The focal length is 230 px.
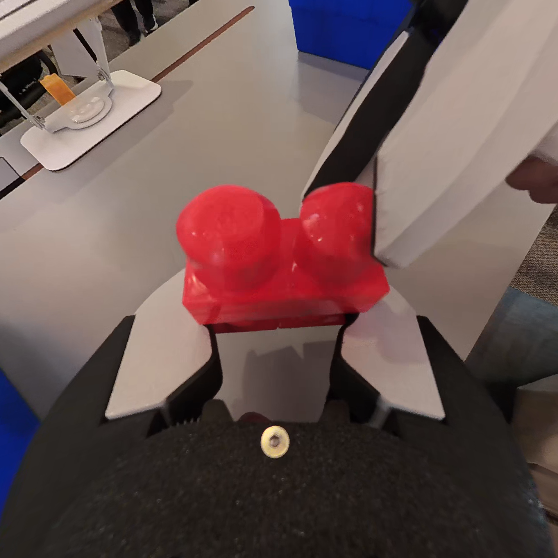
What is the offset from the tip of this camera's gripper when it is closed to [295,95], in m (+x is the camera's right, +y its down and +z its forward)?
(0.025, -0.253, 0.191)

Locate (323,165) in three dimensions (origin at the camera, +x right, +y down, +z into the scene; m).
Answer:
(0.018, -0.046, 0.094)

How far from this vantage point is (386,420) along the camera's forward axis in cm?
6.1

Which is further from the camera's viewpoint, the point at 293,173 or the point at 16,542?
the point at 293,173

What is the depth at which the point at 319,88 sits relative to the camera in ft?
1.084

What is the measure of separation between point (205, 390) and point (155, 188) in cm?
31.1

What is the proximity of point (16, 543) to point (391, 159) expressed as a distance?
97 mm

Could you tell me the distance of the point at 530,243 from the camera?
0.197 metres

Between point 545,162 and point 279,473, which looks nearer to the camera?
point 279,473

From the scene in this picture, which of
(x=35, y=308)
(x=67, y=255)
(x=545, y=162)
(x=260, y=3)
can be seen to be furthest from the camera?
(x=260, y=3)

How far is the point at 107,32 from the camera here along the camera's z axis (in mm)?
2500

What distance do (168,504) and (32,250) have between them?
15.53 inches

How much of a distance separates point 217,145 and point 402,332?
336mm

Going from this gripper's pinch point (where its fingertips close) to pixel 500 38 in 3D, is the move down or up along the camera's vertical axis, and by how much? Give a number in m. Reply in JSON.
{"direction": "up", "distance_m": 0.027}

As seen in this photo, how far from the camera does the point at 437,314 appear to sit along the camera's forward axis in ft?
0.616

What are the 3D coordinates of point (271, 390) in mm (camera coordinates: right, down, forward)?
(-6, 89, 186)

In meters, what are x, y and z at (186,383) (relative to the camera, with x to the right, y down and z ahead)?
(-0.025, 0.029, 0.064)

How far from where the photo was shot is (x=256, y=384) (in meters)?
0.190

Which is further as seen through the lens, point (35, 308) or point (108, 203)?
point (108, 203)

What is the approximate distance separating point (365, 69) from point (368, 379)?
43.1cm

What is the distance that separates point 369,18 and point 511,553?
438 mm

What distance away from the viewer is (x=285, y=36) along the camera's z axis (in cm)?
40.5

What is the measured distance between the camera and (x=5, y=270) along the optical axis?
0.948 ft

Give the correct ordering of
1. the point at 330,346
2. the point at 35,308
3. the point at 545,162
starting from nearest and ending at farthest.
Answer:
the point at 545,162
the point at 330,346
the point at 35,308

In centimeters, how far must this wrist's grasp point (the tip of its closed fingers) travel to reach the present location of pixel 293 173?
17.5

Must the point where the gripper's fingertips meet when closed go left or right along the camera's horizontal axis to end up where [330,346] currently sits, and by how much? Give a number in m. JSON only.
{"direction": "right", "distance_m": 0.043}

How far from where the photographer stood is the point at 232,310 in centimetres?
7.1
